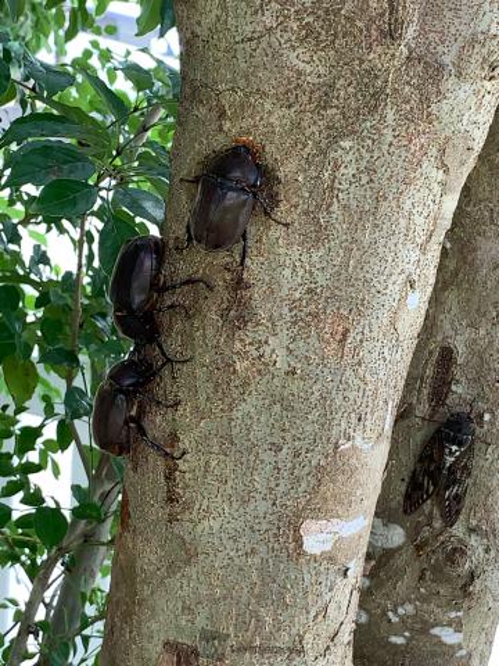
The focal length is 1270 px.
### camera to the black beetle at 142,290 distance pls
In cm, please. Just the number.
54.6

